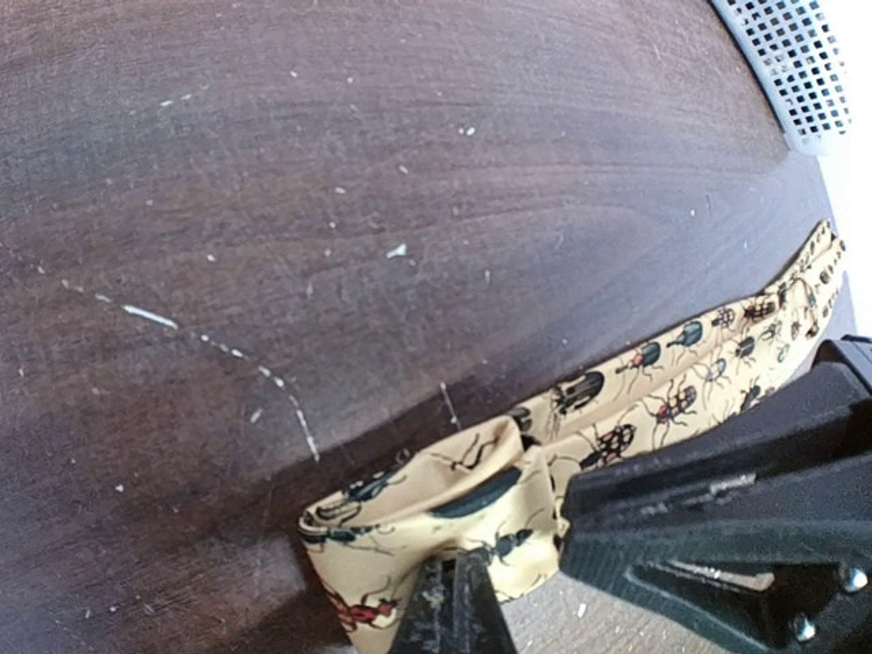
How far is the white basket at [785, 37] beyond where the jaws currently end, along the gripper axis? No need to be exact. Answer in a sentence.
Counting only the direction the gripper points, the white basket at [785, 37] is ahead of the jaw tips by 11 in.
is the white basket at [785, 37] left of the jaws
no
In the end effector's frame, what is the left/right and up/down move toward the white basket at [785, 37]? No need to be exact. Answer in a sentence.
The alignment correction needed for the white basket at [785, 37] in the gripper's frame is 11 in to the right and 8 in up.
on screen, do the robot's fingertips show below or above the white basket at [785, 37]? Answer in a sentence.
In the photo, the robot's fingertips are below the white basket at [785, 37].
